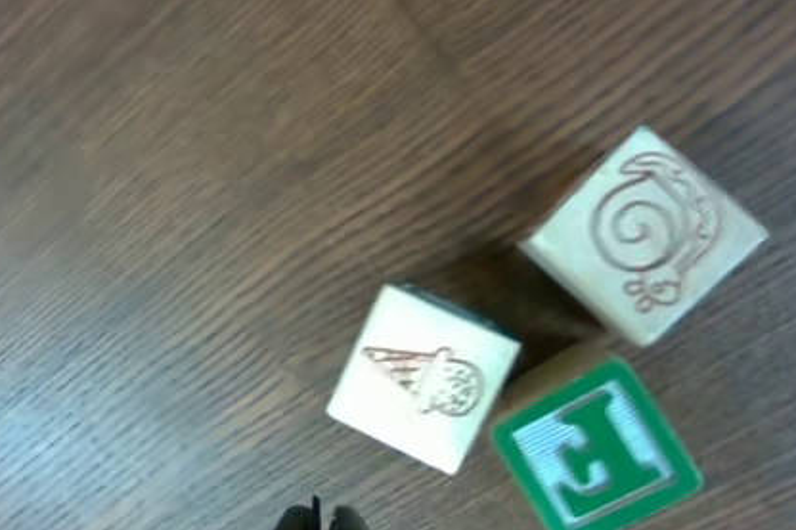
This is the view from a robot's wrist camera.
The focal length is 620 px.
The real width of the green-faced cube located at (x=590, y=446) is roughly 29 millimeters.
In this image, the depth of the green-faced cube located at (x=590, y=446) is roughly 119 millimeters.
